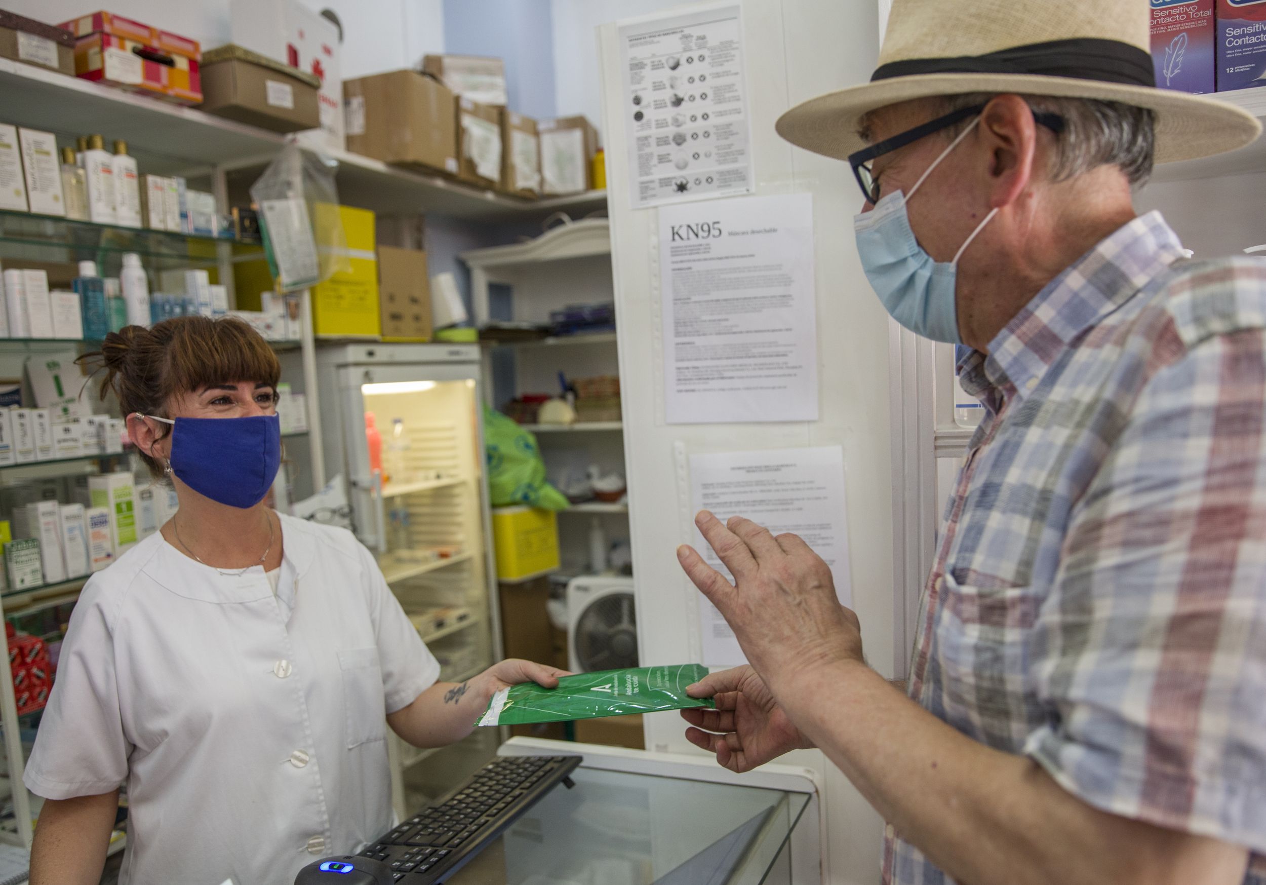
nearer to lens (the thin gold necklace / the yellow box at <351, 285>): The thin gold necklace
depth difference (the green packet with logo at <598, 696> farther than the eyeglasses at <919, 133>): 0.14 meters
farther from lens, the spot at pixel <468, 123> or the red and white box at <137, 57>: The spot at pixel <468, 123>
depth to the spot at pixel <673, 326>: 1.33 meters
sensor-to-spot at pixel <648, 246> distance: 1.34 meters
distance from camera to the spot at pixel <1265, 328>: 0.59 meters
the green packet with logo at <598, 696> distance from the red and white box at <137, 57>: 1.32 meters
